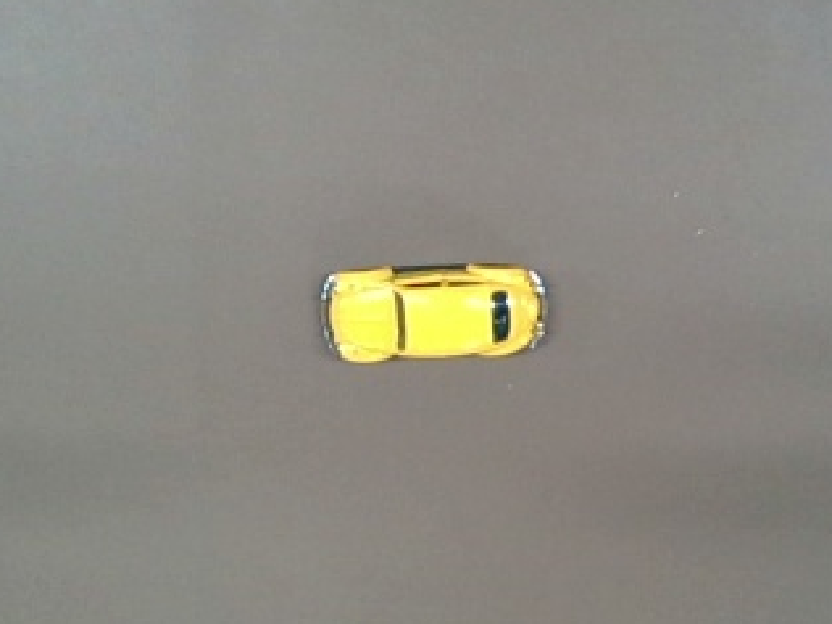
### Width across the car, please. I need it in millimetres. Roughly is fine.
43

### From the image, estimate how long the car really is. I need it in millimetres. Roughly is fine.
113

